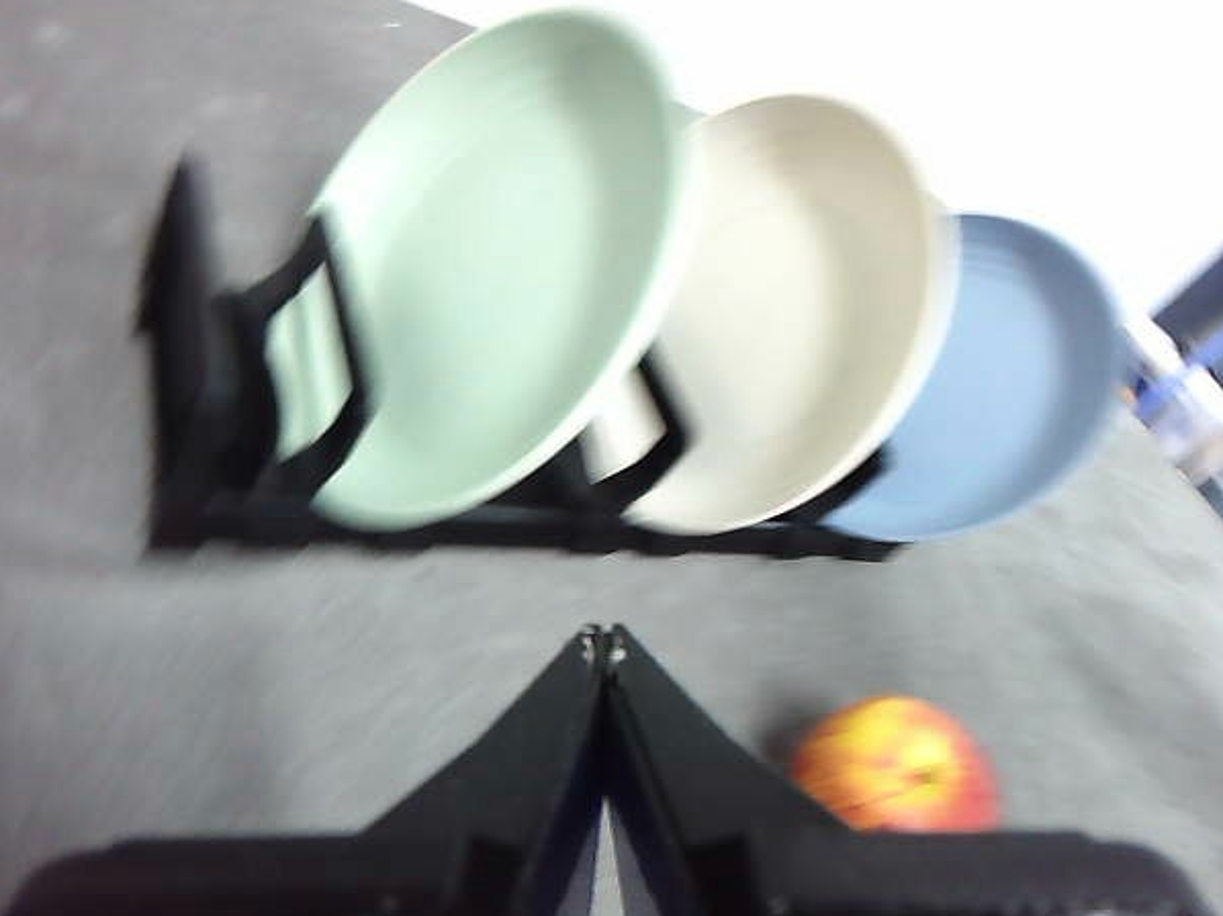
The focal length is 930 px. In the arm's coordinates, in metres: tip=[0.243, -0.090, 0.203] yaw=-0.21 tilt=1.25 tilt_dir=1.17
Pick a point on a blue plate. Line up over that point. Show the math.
Blue plate: at (1011, 407)
Going straight down, the gripper lands: below the image
Offset right in the image ≈ 0.283 m
Offset up in the image ≈ 0.306 m
Image right, in the arm's axes = (cos(yaw), sin(yaw)) = (cos(-0.21), sin(-0.21)) = (0.978, -0.208)
Image up, in the arm's axes = (-sin(yaw), cos(yaw)) = (0.208, 0.978)
Move = offset right · image right + offset up · image up = 0.283 · (0.978, -0.208) + 0.306 · (0.208, 0.978) = (0.340, 0.240) m
Goal = tip + move = (0.243, -0.090) + (0.340, 0.240) = (0.583, 0.150) m
Length of the move = √(0.340² + 0.240²) = 0.416 m
Lined up before the move (within 0.02 m)? 0.416 ≥ 0.02, so no
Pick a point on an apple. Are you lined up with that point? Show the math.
Apple: at (888, 763)
Going straight down, the gripper lands: below the image
Offset right in the image ≈ 0.193 m
Offset up in the image ≈ 0.106 m
Image right, in the arm's axes = (cos(yaw), sin(yaw)) = (cos(-0.21), sin(-0.21)) = (0.978, -0.208)
Image up, in the arm's axes = (-sin(yaw), cos(yaw)) = (0.208, 0.978)
Move = offset right · image right + offset up · image up = 0.193 · (0.978, -0.208) + 0.106 · (0.208, 0.978) = (0.211, 0.064) m
Goal = tip + move = (0.243, -0.090) + (0.211, 0.064) = (0.454, -0.026) m
Length of the move = √(0.211² + 0.064²) = 0.220 m
Lined up (within 0.02 m)? 0.220 ≥ 0.02, so no
